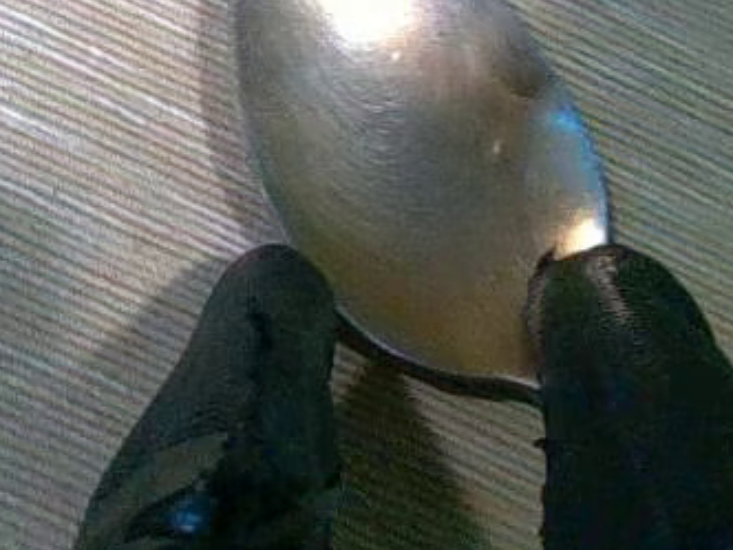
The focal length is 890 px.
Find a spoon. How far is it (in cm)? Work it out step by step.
Pixel: (425, 157)
Endpoints: (284, 220), (541, 57)
Size in pixels = √((541 − 284)² + (220 − 57)²) = 304 px
True size ≈ 4.0 cm
Depth = focal length × true size ÷ size in pixels = 890 × 4.0 ÷ 304 = 11.7 cm
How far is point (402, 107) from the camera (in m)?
0.11
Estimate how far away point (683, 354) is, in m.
0.08
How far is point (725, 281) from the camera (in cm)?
11.0
